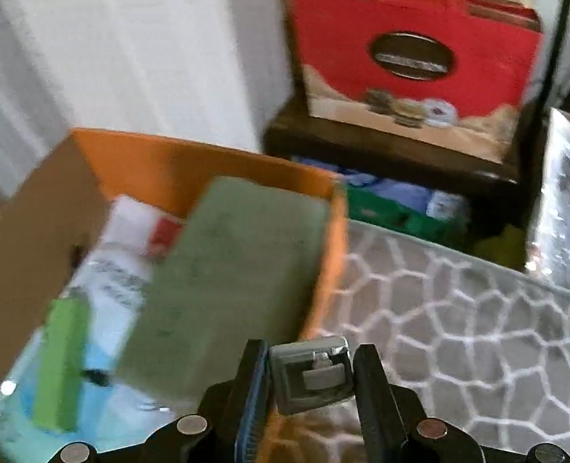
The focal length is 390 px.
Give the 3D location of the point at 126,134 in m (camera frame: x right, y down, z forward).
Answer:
(-0.118, -0.072, 0.268)

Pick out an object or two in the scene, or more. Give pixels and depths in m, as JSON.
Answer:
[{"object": "orange box", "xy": [116, 139], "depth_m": 0.277}, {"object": "small grey plug-like adapter", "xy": [311, 382], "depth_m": 0.112}, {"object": "grey patterned cushion", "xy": [511, 337], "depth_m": 0.237}]

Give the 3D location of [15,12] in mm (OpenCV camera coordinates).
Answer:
(-227, -183, 231)

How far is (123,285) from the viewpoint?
0.891 ft

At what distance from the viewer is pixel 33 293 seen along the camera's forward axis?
0.945 feet

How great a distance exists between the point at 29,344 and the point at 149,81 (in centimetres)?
30.8

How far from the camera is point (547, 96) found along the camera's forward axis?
0.65 metres

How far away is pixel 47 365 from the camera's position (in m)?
0.22

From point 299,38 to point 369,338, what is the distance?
44.2cm

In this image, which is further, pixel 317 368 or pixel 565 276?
pixel 565 276

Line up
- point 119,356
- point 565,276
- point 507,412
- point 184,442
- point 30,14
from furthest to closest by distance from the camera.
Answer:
1. point 565,276
2. point 30,14
3. point 507,412
4. point 119,356
5. point 184,442

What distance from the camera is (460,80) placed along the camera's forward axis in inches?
18.39

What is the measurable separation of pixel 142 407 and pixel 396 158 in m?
0.51

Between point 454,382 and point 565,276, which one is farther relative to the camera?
point 565,276

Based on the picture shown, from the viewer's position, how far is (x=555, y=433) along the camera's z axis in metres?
0.19

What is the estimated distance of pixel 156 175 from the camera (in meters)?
0.29

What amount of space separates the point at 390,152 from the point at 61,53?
48.6cm

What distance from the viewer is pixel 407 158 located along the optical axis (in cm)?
59.1
